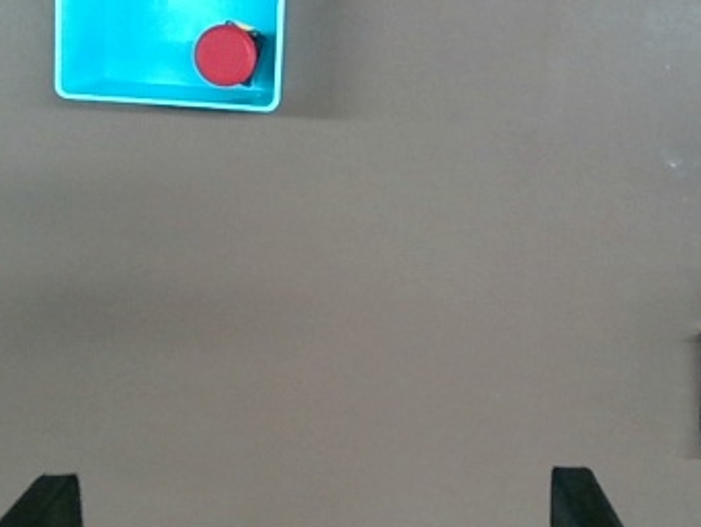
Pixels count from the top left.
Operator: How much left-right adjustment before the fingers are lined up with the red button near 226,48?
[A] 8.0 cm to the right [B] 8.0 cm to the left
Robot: [B]
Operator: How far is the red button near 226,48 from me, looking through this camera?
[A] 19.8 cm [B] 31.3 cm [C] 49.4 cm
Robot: [C]
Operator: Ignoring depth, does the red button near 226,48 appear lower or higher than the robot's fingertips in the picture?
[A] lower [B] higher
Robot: [B]
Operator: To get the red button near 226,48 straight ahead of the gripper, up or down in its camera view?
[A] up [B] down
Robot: [A]
